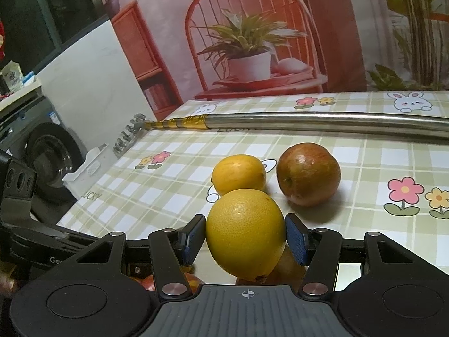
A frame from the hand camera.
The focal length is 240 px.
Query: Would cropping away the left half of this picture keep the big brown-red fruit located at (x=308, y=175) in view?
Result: Yes
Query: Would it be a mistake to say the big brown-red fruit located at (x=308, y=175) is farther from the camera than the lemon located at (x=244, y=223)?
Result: No
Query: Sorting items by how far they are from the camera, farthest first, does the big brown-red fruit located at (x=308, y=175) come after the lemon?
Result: No
